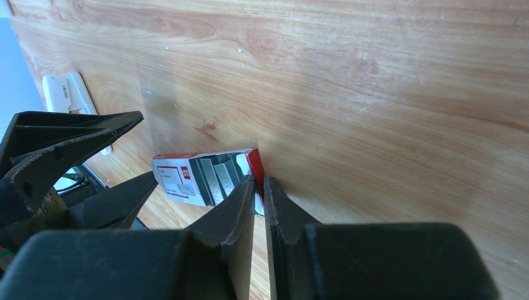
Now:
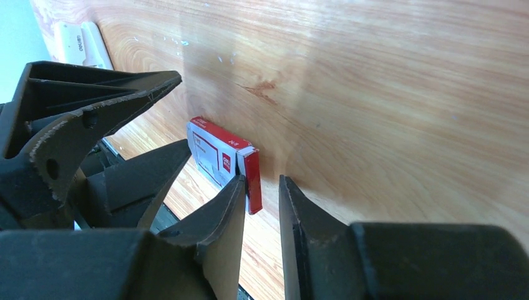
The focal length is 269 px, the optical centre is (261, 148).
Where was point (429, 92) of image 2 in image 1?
[305, 132]
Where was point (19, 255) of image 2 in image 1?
on the gripper
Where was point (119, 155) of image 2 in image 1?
[106, 186]
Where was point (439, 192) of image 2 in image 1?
[327, 204]
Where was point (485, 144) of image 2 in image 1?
[342, 167]
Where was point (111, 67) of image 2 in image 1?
[95, 109]
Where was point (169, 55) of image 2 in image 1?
[139, 101]
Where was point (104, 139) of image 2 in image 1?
[91, 173]
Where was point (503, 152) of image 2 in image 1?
[352, 172]
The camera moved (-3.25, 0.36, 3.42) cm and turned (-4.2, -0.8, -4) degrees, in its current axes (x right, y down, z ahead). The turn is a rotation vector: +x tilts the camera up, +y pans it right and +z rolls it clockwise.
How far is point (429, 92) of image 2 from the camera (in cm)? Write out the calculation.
In image 1: (305, 132)
Lens distortion: small
Corrected for the turn = (305, 132) rotated by (4.2, 0.8, 4) degrees = (311, 115)
Parallax in x = 311 − 429 = -118 px
Pixels from centre = 311 − 261 = 50 px
Depth = (focal length × move right − pixels from centre × move ahead) / parallax = (269 × (-3.25) − 50 × 3.42) / (-118) = (-874.25 − 171) / (-118) = -1045.25 / (-118) = 8.9 cm
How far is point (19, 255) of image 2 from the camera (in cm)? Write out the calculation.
In image 1: it moves with the camera, so can't triangulate
Estimated depth ≈ 3.2 cm
